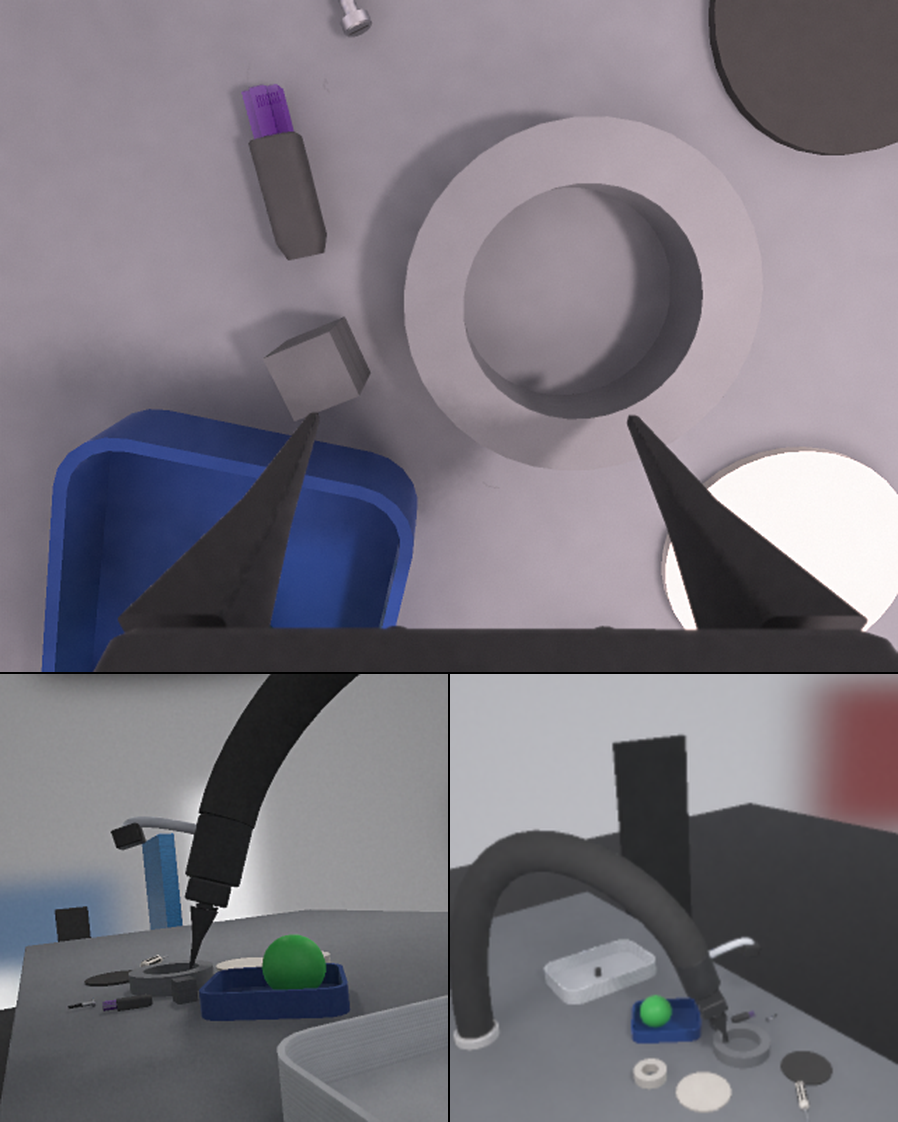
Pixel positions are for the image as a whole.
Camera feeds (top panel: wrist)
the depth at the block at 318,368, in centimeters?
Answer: 16.7 centimeters, roughly.
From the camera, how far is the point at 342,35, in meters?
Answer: Roughly 0.168 meters.
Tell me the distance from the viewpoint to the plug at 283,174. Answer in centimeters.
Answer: About 16.6 centimeters.
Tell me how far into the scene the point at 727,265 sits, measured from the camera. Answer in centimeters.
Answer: 16.1 centimeters from the camera.
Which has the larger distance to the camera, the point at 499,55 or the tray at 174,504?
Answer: That would be the tray at 174,504.
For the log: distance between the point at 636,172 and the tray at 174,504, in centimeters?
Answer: The distance is about 20.6 centimeters.
